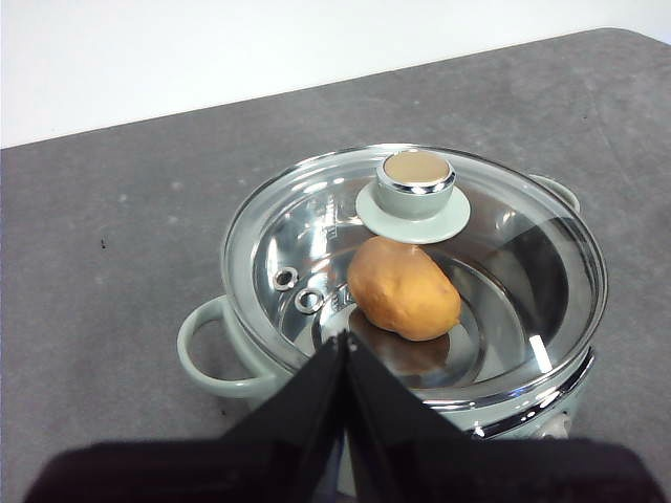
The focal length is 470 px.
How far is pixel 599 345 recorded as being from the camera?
1.359 ft

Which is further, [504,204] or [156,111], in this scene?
[156,111]

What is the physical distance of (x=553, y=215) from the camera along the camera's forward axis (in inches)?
13.36

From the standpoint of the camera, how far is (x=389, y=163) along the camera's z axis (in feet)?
0.921

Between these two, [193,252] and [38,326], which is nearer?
[38,326]

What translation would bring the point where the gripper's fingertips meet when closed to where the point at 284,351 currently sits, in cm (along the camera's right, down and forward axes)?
(-3.0, 2.5, 11.5)

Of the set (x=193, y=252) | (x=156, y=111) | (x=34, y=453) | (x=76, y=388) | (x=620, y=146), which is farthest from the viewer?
(x=156, y=111)

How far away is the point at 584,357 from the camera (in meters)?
0.262

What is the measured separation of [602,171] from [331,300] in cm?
42.8

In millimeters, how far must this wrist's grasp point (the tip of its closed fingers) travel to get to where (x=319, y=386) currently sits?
35

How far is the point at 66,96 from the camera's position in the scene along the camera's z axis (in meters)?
0.657

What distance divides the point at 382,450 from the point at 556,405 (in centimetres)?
20.4

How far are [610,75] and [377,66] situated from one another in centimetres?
39.9

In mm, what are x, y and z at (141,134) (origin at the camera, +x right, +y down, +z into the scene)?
(-291, -169, 688)

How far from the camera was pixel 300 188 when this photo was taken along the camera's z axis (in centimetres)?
35.9

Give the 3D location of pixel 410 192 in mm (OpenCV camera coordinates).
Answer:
(37, -33, 263)

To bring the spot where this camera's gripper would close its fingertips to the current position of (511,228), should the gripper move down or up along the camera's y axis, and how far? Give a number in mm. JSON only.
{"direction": "up", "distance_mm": 45}

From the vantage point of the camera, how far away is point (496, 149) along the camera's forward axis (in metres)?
0.652

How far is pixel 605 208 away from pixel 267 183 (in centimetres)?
41.4

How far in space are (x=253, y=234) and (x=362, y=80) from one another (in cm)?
57.8

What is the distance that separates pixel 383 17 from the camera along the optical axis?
0.779 m

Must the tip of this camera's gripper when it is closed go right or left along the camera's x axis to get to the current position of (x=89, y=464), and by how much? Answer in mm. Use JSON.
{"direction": "left", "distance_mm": 29}

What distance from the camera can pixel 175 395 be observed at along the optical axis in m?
0.381

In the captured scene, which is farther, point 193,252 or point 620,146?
point 620,146

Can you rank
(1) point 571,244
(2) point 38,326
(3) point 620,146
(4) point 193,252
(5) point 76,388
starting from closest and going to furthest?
(1) point 571,244, (5) point 76,388, (2) point 38,326, (4) point 193,252, (3) point 620,146

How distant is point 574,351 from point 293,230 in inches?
7.98

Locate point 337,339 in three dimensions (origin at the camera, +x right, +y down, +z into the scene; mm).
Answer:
(-2, 23, 123)
